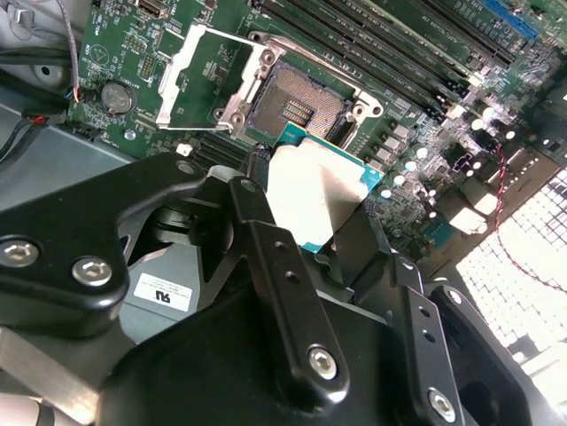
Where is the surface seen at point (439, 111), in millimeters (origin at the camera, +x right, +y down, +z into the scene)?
(107, -67, 236)

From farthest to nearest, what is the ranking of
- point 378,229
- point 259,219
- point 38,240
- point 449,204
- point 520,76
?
point 449,204 → point 520,76 → point 378,229 → point 259,219 → point 38,240

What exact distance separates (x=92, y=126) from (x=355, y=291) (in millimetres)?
224

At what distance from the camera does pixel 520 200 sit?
0.246 m

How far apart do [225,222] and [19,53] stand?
237 mm

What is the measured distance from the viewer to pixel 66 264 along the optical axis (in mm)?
62

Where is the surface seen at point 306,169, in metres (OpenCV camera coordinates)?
(0.010, -0.017, 0.143)

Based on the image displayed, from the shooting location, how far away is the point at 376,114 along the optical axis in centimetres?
24.5

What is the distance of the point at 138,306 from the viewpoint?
0.180 m

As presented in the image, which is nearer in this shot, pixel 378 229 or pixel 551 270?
pixel 378 229

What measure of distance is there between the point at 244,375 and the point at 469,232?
25.4cm

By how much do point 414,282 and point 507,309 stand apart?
153 mm

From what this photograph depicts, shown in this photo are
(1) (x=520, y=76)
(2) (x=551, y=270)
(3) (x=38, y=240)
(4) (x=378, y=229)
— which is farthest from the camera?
(1) (x=520, y=76)

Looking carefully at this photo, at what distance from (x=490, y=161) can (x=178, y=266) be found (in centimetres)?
23.4

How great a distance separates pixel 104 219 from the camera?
0.075 metres

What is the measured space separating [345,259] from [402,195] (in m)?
0.155

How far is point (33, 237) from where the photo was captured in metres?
0.063

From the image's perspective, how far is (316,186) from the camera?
0.149 meters

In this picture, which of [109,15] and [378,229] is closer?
[378,229]

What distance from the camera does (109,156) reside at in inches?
10.15

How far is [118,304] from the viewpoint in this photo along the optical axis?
0.209 ft

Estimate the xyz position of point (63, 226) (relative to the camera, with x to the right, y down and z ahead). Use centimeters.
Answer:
(-4.3, 0.3, 6.8)

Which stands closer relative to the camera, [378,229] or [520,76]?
[378,229]
